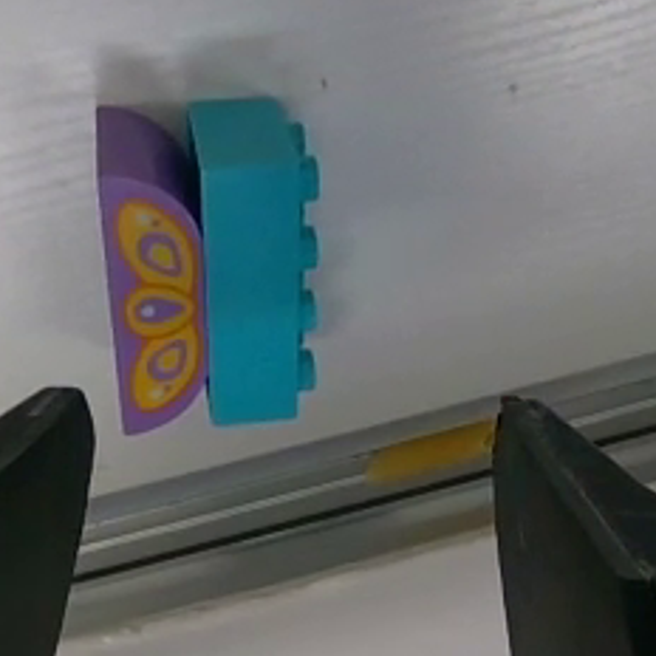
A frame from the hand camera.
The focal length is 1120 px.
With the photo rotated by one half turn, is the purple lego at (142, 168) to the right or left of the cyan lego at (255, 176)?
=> right
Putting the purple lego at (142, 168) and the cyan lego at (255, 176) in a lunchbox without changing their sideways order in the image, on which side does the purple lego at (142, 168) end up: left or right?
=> left
